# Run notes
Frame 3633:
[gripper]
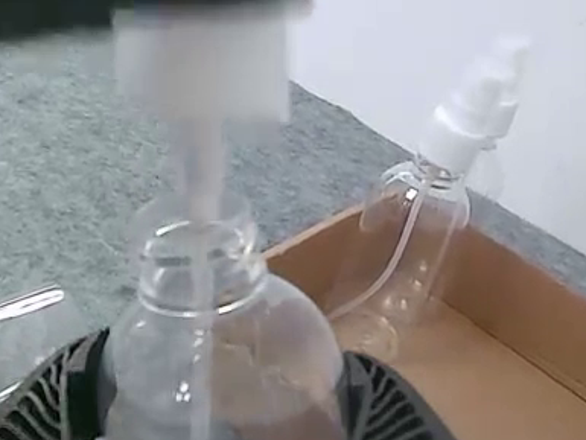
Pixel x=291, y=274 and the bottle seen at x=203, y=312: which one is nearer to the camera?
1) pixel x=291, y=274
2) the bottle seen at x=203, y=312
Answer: 2
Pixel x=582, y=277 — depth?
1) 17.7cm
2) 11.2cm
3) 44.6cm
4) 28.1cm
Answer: 3
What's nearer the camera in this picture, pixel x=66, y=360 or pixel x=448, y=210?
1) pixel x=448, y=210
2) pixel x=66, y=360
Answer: 2
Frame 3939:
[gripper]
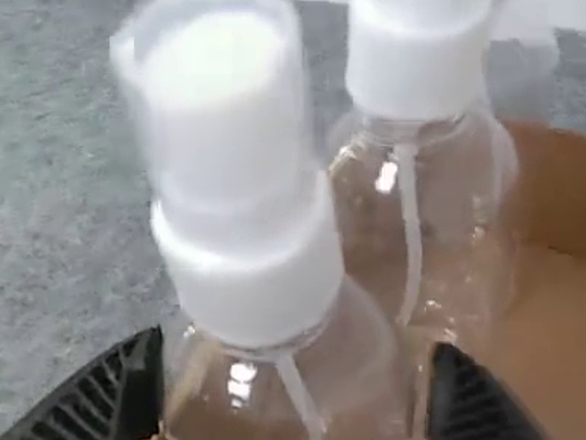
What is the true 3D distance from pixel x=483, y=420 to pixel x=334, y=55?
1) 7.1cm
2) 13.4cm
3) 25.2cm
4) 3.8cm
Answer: 3
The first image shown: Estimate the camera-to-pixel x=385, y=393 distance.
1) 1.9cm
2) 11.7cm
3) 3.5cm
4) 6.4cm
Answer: 2
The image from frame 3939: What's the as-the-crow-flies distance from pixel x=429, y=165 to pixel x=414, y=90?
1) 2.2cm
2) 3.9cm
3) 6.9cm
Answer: 1
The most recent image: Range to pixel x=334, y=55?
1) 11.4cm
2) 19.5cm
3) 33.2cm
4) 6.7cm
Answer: 3
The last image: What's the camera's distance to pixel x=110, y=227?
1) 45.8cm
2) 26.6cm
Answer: 2
